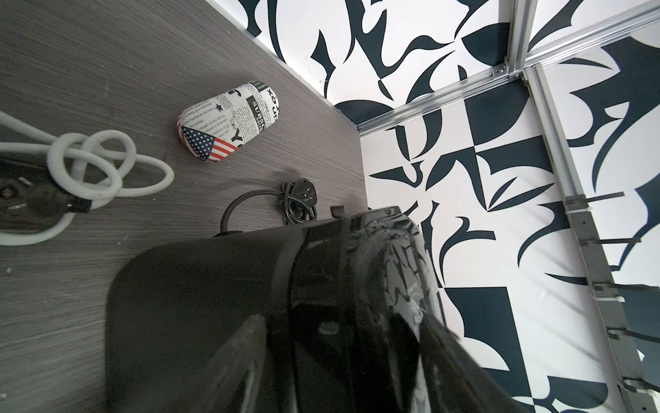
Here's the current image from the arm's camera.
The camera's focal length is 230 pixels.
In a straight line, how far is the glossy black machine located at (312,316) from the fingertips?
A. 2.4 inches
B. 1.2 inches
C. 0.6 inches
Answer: C
